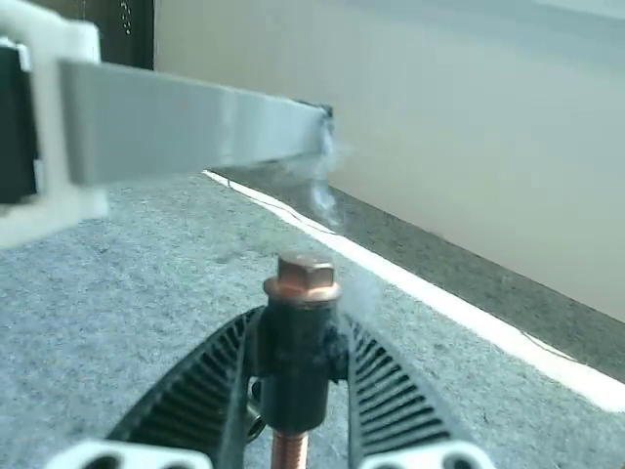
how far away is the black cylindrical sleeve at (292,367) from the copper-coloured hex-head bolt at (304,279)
0.9 inches
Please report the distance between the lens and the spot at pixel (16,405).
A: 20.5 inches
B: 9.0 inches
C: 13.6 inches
B
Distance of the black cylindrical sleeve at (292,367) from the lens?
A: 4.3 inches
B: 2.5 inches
A
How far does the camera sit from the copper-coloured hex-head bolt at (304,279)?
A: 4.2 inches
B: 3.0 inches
A
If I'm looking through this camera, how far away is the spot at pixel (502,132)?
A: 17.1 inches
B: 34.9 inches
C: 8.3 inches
A
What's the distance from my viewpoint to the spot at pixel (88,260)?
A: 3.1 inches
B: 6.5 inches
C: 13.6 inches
C
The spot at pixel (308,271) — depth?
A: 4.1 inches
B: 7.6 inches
A
